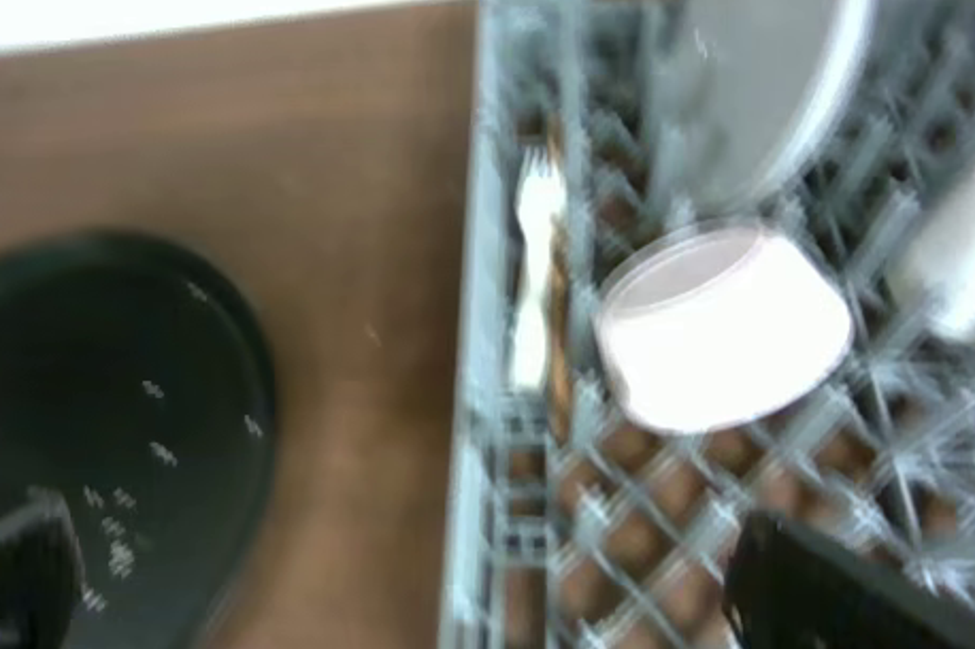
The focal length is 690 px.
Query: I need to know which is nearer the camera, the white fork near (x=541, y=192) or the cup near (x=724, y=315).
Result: cup
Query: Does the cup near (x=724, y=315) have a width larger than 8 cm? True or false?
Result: true
